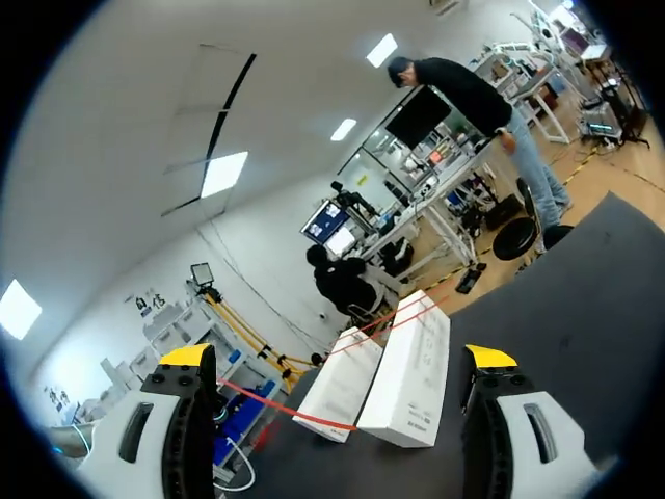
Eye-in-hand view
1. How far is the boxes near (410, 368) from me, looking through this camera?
Around 0.9 feet.
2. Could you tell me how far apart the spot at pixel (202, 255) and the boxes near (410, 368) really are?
About 9.6 feet, straight-line.
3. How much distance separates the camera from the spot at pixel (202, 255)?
Roughly 8.2 feet.
